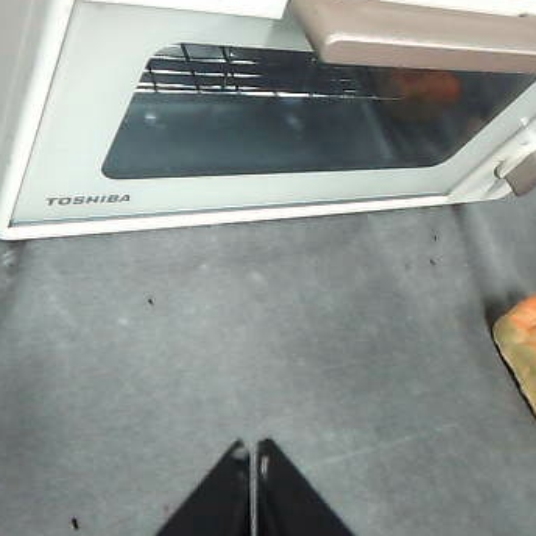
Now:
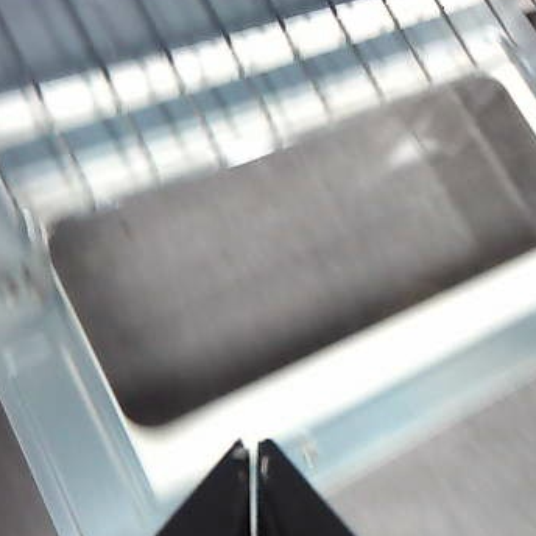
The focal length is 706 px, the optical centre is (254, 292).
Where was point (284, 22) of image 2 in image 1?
[287, 173]
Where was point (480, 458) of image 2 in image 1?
[390, 530]
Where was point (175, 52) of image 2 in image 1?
[208, 176]
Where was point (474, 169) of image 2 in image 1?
[407, 309]
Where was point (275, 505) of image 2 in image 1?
on the gripper
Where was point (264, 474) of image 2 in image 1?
on the gripper
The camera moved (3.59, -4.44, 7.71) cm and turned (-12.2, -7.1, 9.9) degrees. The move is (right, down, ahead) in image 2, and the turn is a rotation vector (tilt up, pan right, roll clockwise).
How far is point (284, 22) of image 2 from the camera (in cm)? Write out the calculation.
Match in image 1: (287, 173)
Lens distortion: small
With the camera's turn undone = (287, 173) rotated by (12.2, 7.1, -9.9) degrees = (344, -4)
Shift in x = 344 - 284 = 60 px
Pixels from centre = 344 - 254 = 90 px
Depth = (focal length * move right - pixels from centre * move ahead) / shift = (706 * 3.59 - 90 * 7.71) / 60 = (2534.54 - 693.9) / 60 = 1840.64 / 60 = 30.7 cm
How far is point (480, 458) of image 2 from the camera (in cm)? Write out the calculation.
Match in image 1: (390, 530)
Lens distortion: small
With the camera's turn undone = (390, 530) rotated by (12.2, 7.1, -9.9) degrees = (501, 344)
Shift in y = 344 - 458 = -114 px
Pixels from centre = 344 - 292 = 52 px
Depth = (focal length * move down - pixels from centre * move ahead) / shift = (706 * (-4.44) - 52 * 7.71) / (-114) = (-3134.64 - 400.92) / (-114) = -3535.56 / (-114) = 31.0 cm
